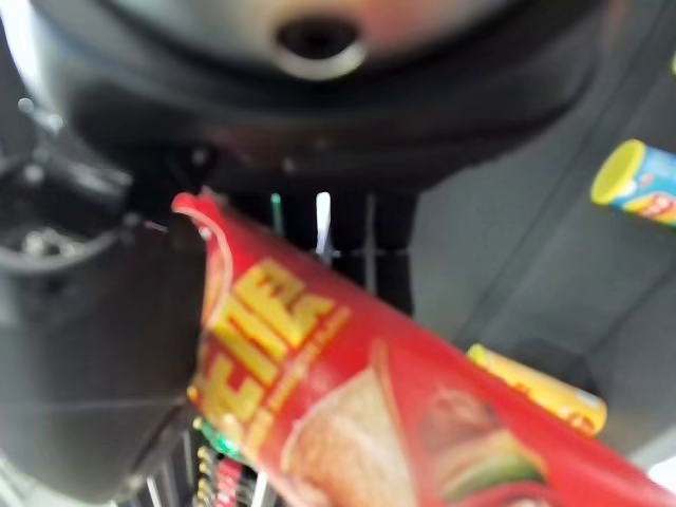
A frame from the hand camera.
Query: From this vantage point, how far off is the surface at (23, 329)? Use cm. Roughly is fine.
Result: 5 cm
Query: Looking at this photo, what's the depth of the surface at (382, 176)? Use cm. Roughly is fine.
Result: 7 cm
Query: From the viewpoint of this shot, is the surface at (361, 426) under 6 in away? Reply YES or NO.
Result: YES
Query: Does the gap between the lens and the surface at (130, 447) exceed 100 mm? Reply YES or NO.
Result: NO
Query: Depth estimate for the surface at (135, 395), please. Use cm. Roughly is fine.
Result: 7 cm
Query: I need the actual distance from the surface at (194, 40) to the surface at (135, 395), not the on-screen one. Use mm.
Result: 67 mm
